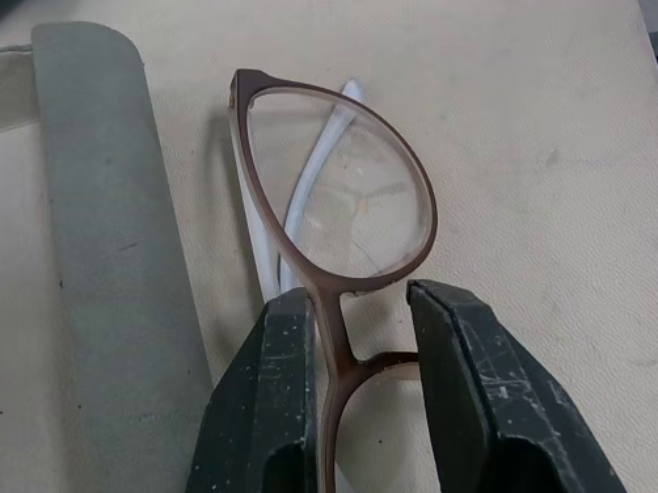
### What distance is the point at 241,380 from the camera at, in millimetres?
Maybe 71 mm.

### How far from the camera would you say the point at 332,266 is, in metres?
0.125 m from the camera.

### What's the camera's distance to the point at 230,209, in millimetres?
It's 131 mm away.

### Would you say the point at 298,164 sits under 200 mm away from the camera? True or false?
true

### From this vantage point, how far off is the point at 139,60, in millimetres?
About 129 mm.

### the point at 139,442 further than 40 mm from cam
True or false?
true

